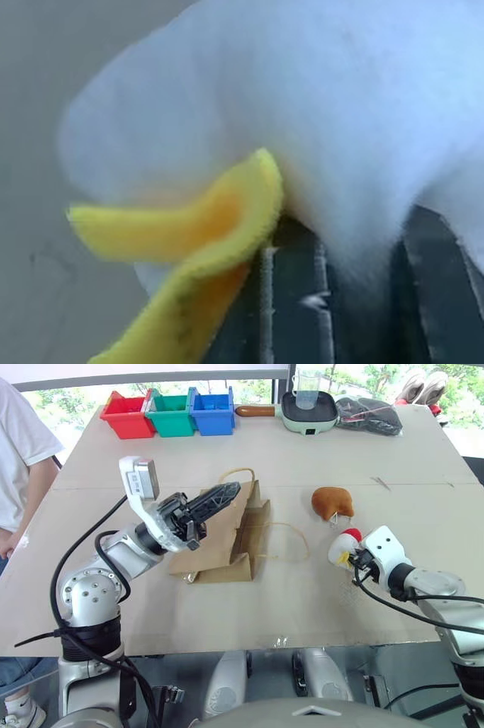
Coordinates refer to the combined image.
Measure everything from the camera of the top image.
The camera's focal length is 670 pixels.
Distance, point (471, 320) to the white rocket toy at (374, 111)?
~2.8 centimetres.
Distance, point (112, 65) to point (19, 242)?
~3.3 centimetres.
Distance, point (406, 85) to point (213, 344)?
~4.0 centimetres.
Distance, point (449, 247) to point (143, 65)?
~5.5 centimetres.
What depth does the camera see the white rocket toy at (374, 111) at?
~8.2 centimetres.
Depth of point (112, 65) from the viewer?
~11.4 centimetres.
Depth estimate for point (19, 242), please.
~11.2 centimetres.
